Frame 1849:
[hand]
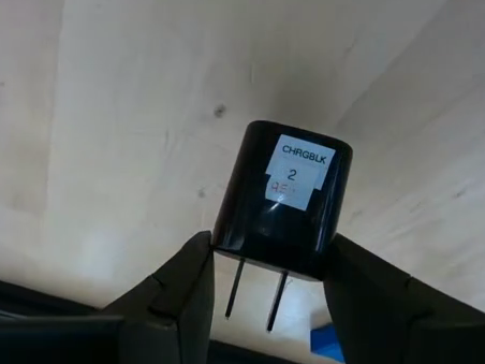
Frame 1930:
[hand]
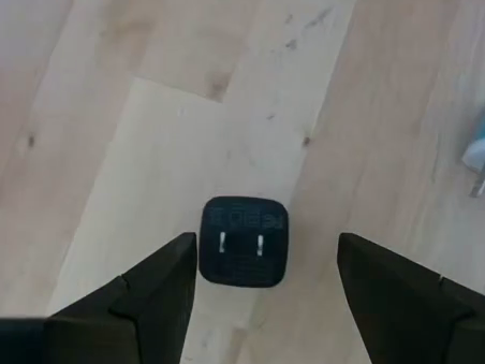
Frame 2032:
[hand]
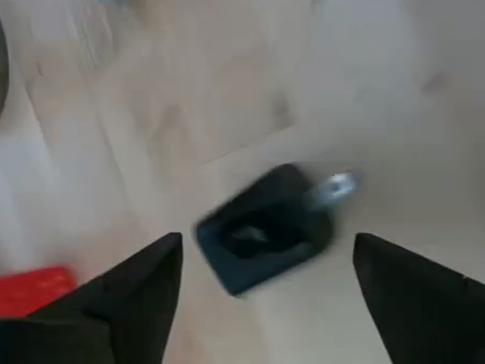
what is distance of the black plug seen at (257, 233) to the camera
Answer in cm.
12 cm
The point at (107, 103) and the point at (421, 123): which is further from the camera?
The point at (107, 103)
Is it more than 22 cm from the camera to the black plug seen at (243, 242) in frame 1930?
No
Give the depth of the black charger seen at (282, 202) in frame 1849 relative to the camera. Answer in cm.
9 cm
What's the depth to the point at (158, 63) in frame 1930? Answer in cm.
17 cm
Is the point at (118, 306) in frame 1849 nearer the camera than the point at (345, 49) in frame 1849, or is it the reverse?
The point at (118, 306) in frame 1849
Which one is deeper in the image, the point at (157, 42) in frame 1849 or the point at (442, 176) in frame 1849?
The point at (442, 176) in frame 1849
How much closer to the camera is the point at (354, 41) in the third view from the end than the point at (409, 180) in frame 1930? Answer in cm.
6 cm
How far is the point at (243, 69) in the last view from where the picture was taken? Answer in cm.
14 cm
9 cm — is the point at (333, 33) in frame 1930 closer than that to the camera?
No
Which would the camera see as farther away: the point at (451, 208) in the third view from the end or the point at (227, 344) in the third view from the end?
The point at (227, 344) in the third view from the end
